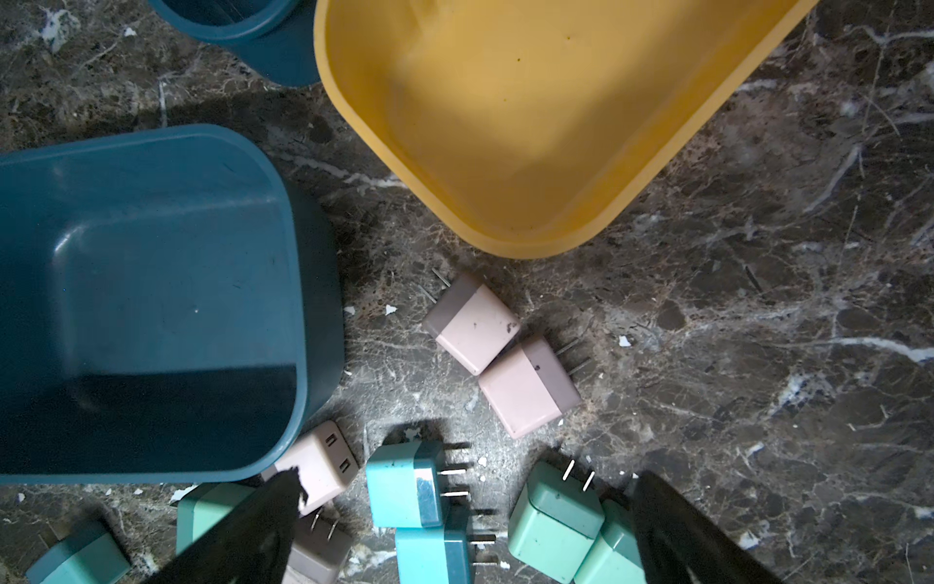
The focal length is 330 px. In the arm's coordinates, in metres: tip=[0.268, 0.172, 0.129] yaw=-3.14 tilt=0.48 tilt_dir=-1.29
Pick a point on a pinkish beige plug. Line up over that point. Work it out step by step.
Pinkish beige plug: pixel (527, 386)
Going straight down, the gripper lands at: (487, 391)
Error right in the picture ≈ 0.022 m
Error up in the picture ≈ 0.004 m
Picture right, in the arm's axes = (cos(yaw), sin(yaw)) = (cos(-3.14), sin(-3.14)) = (-1.000, -0.002)
Picture up, in the arm's axes = (-sin(yaw), cos(yaw)) = (0.002, -1.000)
Move = error right × picture right + error up × picture up = 0.022 × (-1.000, -0.002) + 0.004 × (0.002, -1.000) = (-0.022, -0.004) m
Goal = tip + move = (0.268, 0.172) + (-0.022, -0.004) = (0.246, 0.168) m
Length of the move = √((-0.022)² + (-0.004)²) = 0.022 m
Lined up to begin with (within 0.02 m)? 0.022 ≥ 0.02, so no
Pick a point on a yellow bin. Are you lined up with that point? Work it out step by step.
Yellow bin: pixel (527, 108)
Going straight down, the gripper lands at: (487, 391)
Error right in the picture ≈ 0.021 m
Error up in the picture ≈ 0.158 m
Picture right, in the arm's axes = (cos(yaw), sin(yaw)) = (cos(-3.14), sin(-3.14)) = (-1.000, -0.002)
Picture up, in the arm's axes = (-sin(yaw), cos(yaw)) = (0.002, -1.000)
Move = error right × picture right + error up × picture up = 0.021 × (-1.000, -0.002) + 0.158 × (0.002, -1.000) = (-0.021, -0.158) m
Goal = tip + move = (0.268, 0.172) + (-0.021, -0.158) = (0.247, 0.014) m
Length of the move = √((-0.021)² + (-0.158)²) = 0.159 m
Lined up (within 0.02 m)? 0.159 ≥ 0.02, so no
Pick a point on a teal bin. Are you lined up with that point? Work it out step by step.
Teal bin: pixel (173, 321)
Going straight down, the gripper lands at: (487, 391)
Error right in the picture ≈ -0.228 m
Error up in the picture ≈ 0.031 m
Picture right, in the arm's axes = (cos(yaw), sin(yaw)) = (cos(-3.14), sin(-3.14)) = (-1.000, -0.002)
Picture up, in the arm's axes = (-sin(yaw), cos(yaw)) = (0.002, -1.000)
Move = error right × picture right + error up × picture up = -0.228 × (-1.000, -0.002) + 0.031 × (0.002, -1.000) = (0.228, -0.031) m
Goal = tip + move = (0.268, 0.172) + (0.228, -0.031) = (0.496, 0.141) m
Length of the move = √(0.228² + (-0.031)²) = 0.230 m
Lined up (within 0.02 m)? 0.230 ≥ 0.02, so no
